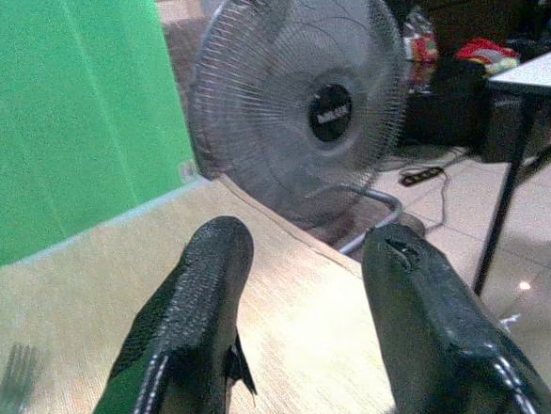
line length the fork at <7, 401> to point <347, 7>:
0.609 metres
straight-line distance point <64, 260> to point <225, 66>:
0.311 metres
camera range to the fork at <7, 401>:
0.242 metres
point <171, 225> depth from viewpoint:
0.393 metres
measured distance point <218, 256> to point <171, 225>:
0.332 metres
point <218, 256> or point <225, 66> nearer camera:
point <218, 256>
